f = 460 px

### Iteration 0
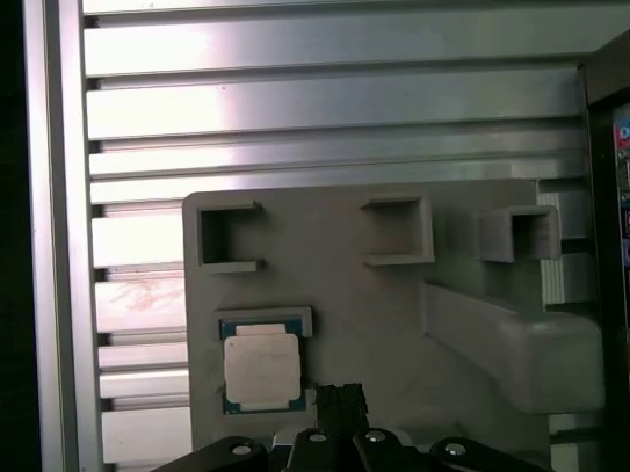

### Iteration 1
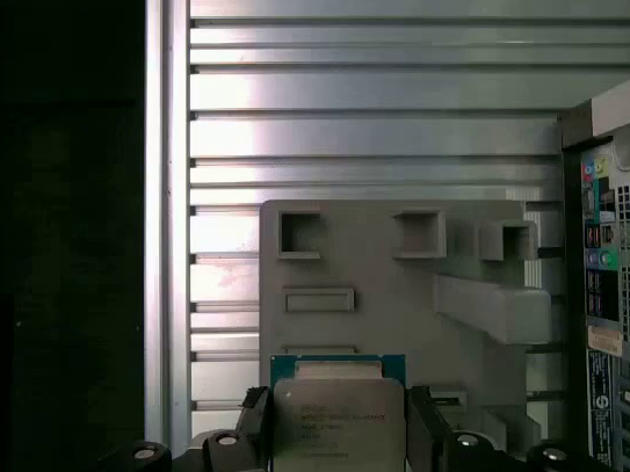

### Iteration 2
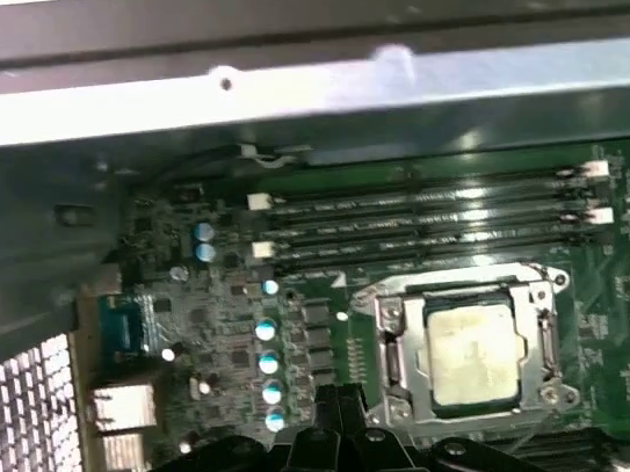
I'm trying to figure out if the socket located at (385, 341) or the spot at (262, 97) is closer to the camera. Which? Going with the spot at (262, 97).
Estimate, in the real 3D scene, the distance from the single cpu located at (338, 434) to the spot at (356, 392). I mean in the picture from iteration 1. About 1.4 cm.
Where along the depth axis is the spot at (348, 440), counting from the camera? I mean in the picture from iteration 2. Roughly 11.1 cm from the viewpoint.
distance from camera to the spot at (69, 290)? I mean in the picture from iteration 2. The camera is 14.4 cm from the spot at (69, 290).
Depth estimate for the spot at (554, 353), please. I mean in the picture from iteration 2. Maybe 21.4 cm.
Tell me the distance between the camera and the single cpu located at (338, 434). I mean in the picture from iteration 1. 14.5 cm, roughly.
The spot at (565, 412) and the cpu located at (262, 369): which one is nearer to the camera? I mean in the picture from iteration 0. It looks like the spot at (565, 412) is nearer.
